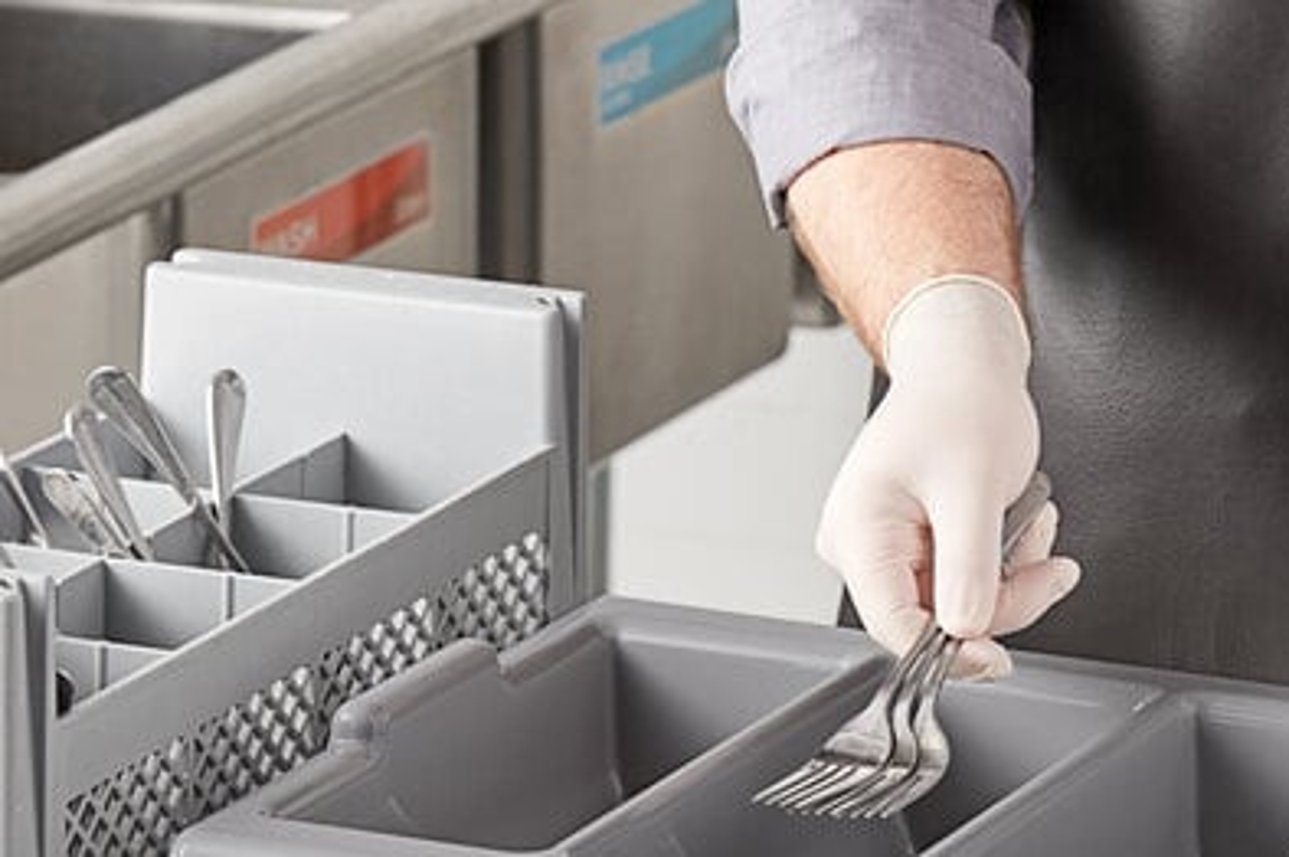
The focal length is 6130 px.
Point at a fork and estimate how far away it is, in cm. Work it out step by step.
Location: (894, 721)
Edge pixels: (826, 816), (1048, 482)
Apparent size = √((1048 − 826)² + (816 − 482)²) = 401 px
Real size ≈ 14.0 cm
Depth = focal length × real size ÷ apparent size = 6130 × 14.0 ÷ 401 = 214.0 cm
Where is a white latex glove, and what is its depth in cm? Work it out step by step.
Location: (947, 482)
Edge pixels: (953, 279), (956, 672)
Apparent size = √((956 − 953)² + (672 − 279)²) = 393 px
Real size ≈ 13.9 cm
Depth = focal length × real size ÷ apparent size = 6130 × 13.9 ÷ 393 = 216.8 cm
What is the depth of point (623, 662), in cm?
221.6
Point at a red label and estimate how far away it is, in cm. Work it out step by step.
Location: (351, 210)
Edge pixels: (253, 250), (426, 178)
Apparent size = √((426 − 253)² + (250 − 178)²) = 187 px
Real size ≈ 11.0 cm
Depth = focal length × real size ÷ apparent size = 6130 × 11.0 ÷ 187 = 360.6 cm
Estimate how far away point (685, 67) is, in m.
3.989
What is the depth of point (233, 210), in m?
3.433
